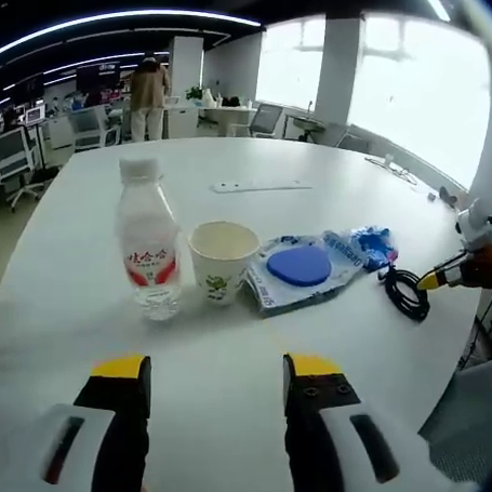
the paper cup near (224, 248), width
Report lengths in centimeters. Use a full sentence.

The physical width of the paper cup near (224, 248) comes out to 6.2 centimeters.

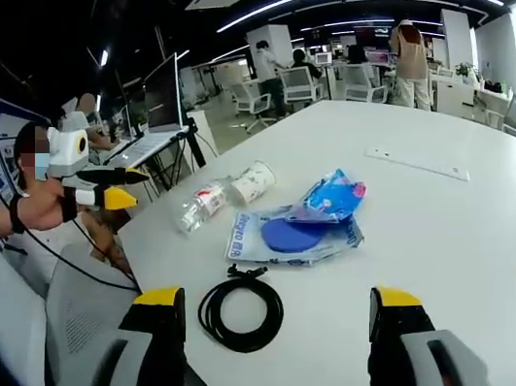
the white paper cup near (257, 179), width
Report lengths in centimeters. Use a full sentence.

The physical width of the white paper cup near (257, 179) comes out to 6.0 centimeters.

